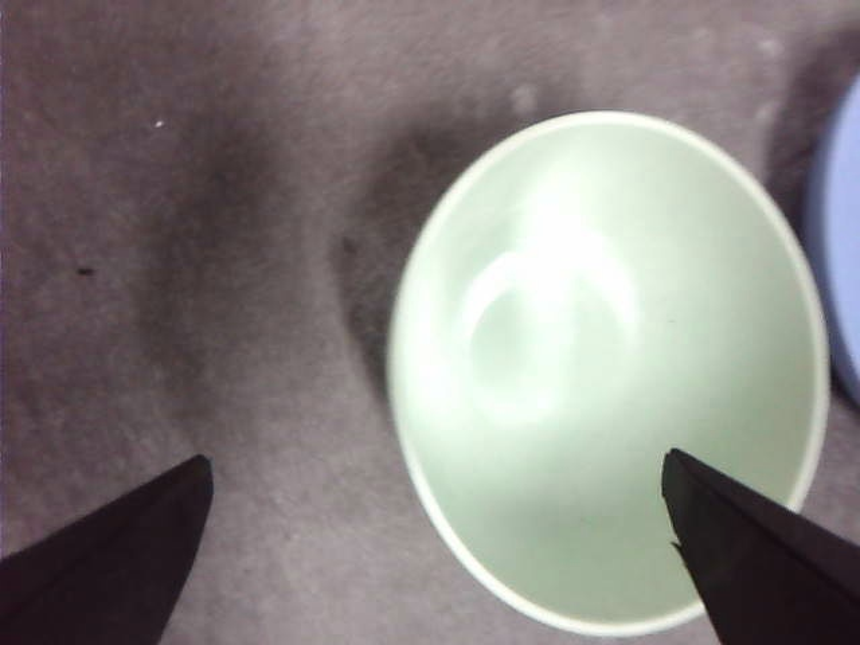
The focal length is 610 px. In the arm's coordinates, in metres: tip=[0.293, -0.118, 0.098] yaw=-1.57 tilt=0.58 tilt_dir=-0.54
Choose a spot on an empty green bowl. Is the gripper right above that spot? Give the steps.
Empty green bowl: at (604, 364)
Going straight down, the gripper lands at: (414, 460)
Gap right in the picture: about 0.081 m
Gap up in the picture: about 0.026 m
Picture right, in the arm's axes = (cos(yaw), sin(yaw)) = (cos(-1.57), sin(-1.57)) = (0.001, -1.000)
Picture up, in the arm's axes = (-sin(yaw), cos(yaw)) = (1.000, 0.001)
Move = gap right * picture right + gap up * picture up = 0.081 * (0.001, -1.000) + 0.026 * (1.000, 0.001) = (0.026, -0.081) m
New position = tip + move = (0.293, -0.118) + (0.026, -0.081) = (0.319, -0.199) m
Length of the move = sqrt(0.026^2 + (-0.081)^2) = 0.085 m
Lined up (within 0.02 m)? 0.085 >= 0.02, so no
